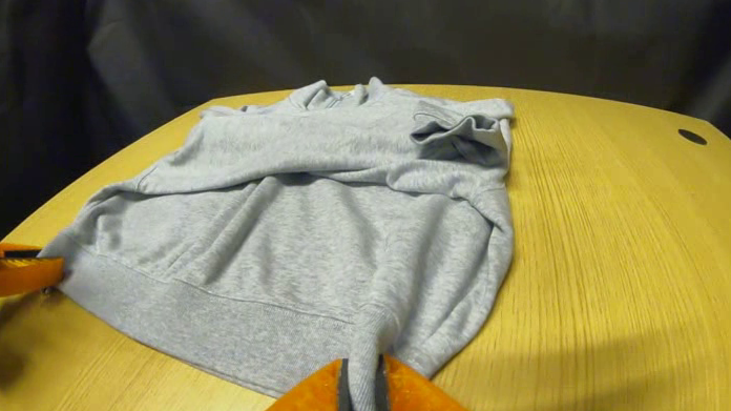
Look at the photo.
Operator: Is the sweatshirt near x=307, y=242 or the point at x=298, y=319 the nearer one?
Robot: point at x=298, y=319
Operator: how much further back is the point at x=136, y=164 compared to the point at x=640, y=267
Report lengths in cm. Digits only.
Robot: 26.7
Operator: Camera-to-point at x=308, y=216 range (cm)? Digits only.
Robot: 26.1
Operator: If I'm looking through this camera, how far away is the point at x=308, y=283 (cm)? Digits only.
Robot: 20.3
Operator: Calculate the distance from the point at x=355, y=185 to the sweatshirt near x=307, y=242. Report lengths in cm. Digits only.
Robot: 8.3
Operator: Which is the closer of the two, the point at x=193, y=389 or the point at x=355, y=185?
Robot: point at x=193, y=389
